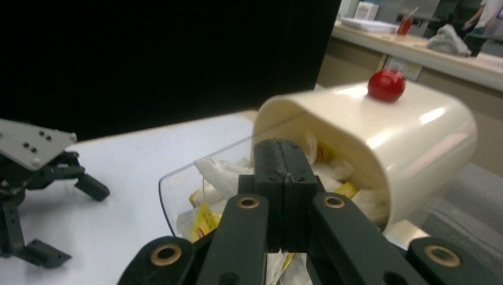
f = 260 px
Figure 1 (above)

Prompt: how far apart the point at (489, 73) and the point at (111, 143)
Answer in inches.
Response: ~56.5 inches

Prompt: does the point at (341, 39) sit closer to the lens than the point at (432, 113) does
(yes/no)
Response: No

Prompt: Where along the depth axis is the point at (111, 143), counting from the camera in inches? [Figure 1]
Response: ~17.9 inches

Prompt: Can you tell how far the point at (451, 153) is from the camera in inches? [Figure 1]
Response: ~7.2 inches

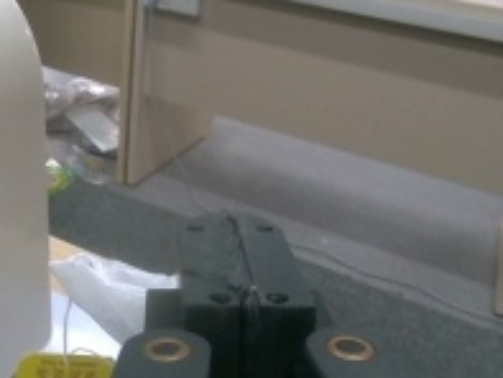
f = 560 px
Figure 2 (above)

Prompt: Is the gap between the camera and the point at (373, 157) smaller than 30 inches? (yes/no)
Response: No

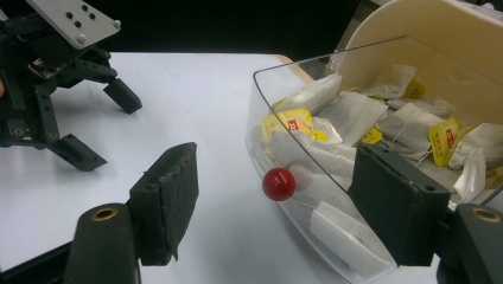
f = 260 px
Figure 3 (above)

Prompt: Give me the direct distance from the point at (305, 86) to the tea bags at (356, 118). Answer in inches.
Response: ~1.7 inches

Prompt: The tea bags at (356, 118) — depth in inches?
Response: ~7.1 inches

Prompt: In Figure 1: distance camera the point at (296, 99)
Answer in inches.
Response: ~7.0 inches

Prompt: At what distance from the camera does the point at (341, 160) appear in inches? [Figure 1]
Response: ~9.0 inches

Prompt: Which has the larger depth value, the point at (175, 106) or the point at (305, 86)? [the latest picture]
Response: The point at (175, 106)

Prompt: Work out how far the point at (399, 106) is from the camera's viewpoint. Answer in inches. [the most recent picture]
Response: ~7.9 inches

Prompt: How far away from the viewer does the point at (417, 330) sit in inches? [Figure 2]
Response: ~56.4 inches

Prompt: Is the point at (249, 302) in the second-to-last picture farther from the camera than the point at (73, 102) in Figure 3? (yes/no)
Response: No

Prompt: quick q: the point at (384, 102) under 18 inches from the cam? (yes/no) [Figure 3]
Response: Yes

